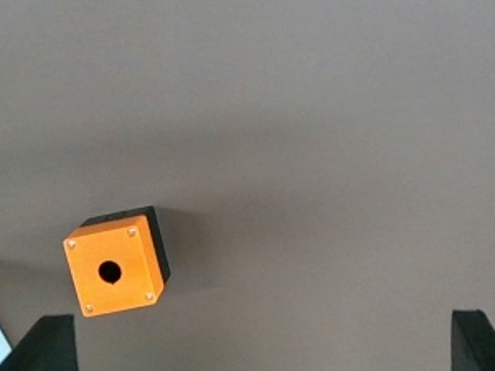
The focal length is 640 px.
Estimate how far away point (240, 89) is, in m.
0.632
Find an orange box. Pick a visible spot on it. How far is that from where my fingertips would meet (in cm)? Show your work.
Where the fingertips would meet: at (264, 323), depth ≈ 16.4 cm
Orange box: at (116, 254), depth ≈ 58.9 cm
Forward = object depth - fingertip depth = 58.9 - 16.4 = 42.5 cm
Right of the fingertips ≈ -16.4 cm
Down from the fingertips ≈ 9.1 cm
Straight-line distance = sqrt(forward^2 + right^2 + down^2) = sqrt(42.5^2 + (-16.4)^2 + 9.1^2) = 46.5 cm
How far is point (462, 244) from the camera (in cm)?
64.9
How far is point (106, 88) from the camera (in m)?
0.633
